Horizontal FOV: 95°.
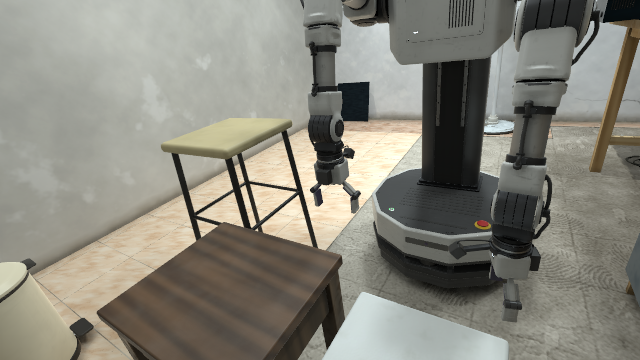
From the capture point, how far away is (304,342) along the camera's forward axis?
0.574 m

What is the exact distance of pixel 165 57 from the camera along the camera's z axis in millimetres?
1921

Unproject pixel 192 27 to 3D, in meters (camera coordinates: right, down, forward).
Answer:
(-0.883, -1.057, 2.053)

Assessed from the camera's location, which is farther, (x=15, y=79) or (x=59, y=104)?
(x=59, y=104)

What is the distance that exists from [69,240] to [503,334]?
80.21 inches

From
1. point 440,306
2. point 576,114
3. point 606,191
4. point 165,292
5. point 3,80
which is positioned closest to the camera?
point 165,292

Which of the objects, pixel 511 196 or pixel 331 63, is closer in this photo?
pixel 511 196

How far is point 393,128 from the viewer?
2870mm

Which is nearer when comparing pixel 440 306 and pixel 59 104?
pixel 440 306

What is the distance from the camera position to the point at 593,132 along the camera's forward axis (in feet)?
7.056

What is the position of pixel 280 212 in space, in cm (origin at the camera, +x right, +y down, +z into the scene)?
(-22.8, 18.8, 171.4)

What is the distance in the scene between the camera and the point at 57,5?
57.03 inches

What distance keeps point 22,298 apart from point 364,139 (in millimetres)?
2335

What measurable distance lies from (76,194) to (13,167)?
0.282 metres

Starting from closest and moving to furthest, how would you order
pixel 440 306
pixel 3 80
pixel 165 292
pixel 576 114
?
pixel 165 292 → pixel 440 306 → pixel 3 80 → pixel 576 114

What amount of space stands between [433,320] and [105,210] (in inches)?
74.30

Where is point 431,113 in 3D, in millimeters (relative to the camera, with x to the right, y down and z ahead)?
(422, -252, 1122)

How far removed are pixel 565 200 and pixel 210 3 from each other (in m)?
2.526

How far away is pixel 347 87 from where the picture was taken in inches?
128.36

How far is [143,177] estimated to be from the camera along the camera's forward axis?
1892mm

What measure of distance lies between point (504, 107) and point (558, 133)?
1.648ft

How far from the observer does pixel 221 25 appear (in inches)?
88.53

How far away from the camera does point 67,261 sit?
1.556 meters
